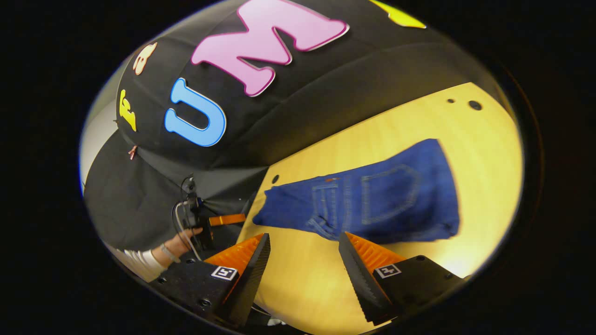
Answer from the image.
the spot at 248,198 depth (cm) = 94.7
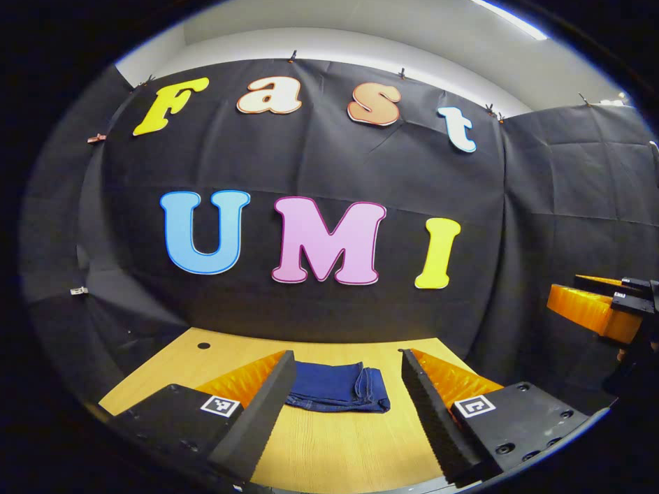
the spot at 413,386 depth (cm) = 9.4
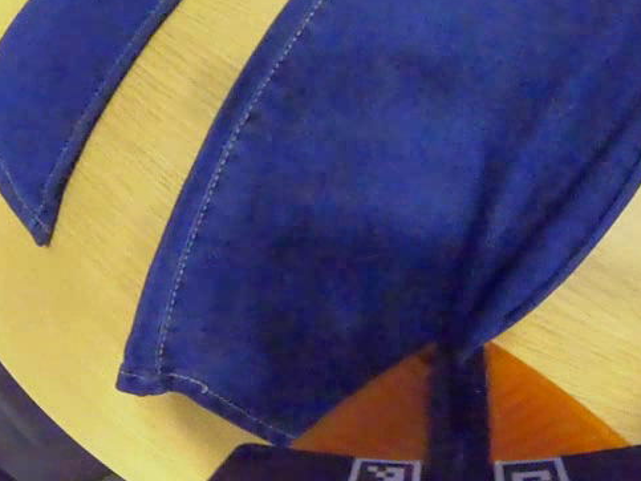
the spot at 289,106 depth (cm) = 16.7
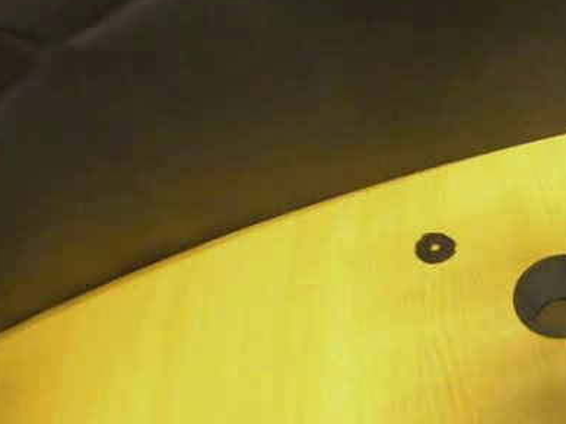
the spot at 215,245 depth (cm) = 36.8
